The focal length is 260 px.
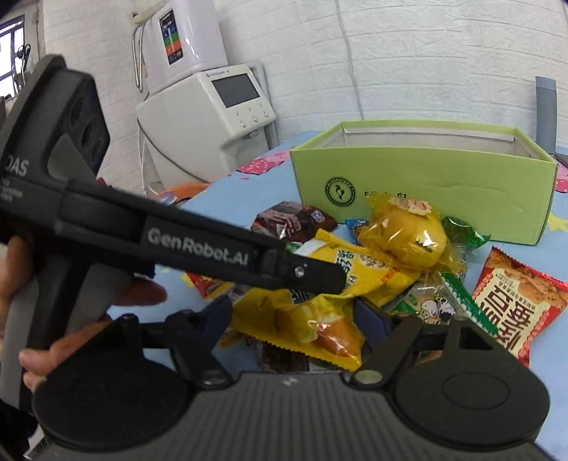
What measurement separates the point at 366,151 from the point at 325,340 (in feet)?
0.61

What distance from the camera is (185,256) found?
7.4 centimetres

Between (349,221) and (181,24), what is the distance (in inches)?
29.59

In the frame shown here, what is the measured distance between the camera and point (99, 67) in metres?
0.66

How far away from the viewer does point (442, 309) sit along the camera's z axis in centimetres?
13.9

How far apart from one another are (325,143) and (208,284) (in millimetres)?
233

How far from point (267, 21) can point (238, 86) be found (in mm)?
250

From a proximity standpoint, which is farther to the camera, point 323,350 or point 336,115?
point 336,115

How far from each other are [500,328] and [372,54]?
2.338ft

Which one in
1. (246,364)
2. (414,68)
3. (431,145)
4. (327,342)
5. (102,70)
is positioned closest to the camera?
(327,342)

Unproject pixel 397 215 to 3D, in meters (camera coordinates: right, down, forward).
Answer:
(0.072, -0.014, 0.174)

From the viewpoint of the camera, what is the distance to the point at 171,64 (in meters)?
0.63

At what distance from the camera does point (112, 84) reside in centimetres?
72.9

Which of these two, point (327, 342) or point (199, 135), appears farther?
point (199, 135)

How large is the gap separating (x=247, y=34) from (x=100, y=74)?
0.59 meters

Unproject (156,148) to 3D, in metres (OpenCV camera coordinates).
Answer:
(-0.503, -0.320, 0.845)

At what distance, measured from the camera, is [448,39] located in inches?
17.24

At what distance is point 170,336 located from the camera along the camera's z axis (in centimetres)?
7.2

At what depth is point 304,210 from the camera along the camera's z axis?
11.42 inches

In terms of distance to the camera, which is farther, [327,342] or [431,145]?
[431,145]

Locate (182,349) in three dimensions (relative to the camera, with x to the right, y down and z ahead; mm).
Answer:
(-32, 33, 66)

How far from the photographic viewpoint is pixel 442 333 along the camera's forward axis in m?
0.08

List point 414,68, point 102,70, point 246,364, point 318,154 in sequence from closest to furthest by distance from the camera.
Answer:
point 246,364 → point 318,154 → point 414,68 → point 102,70
